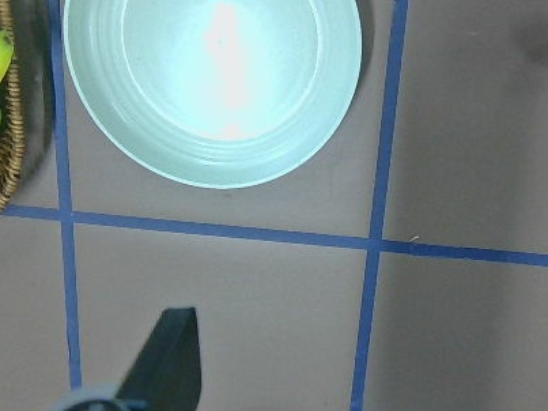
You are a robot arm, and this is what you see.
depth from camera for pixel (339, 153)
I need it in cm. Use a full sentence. The depth of pixel (339, 153) is 45.2 centimetres.
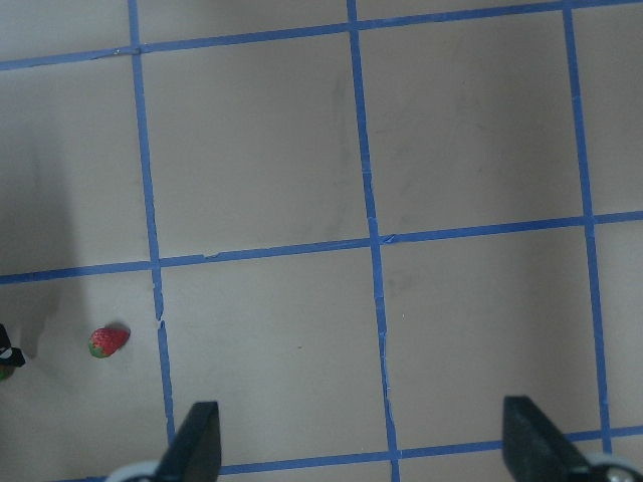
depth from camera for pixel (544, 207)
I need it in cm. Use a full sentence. The depth of pixel (544, 207) is 50.6 centimetres.
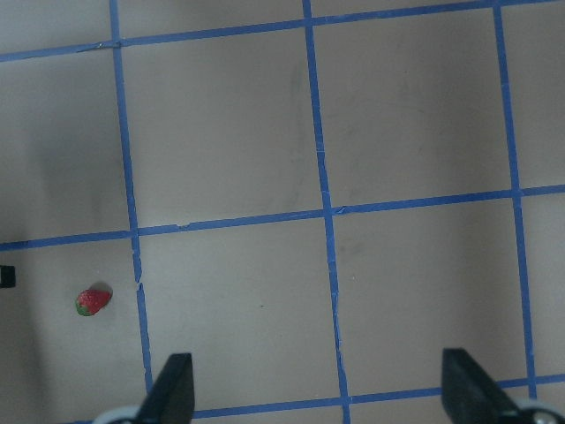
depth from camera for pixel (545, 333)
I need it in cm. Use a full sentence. The depth of pixel (545, 333) is 50.6 centimetres.
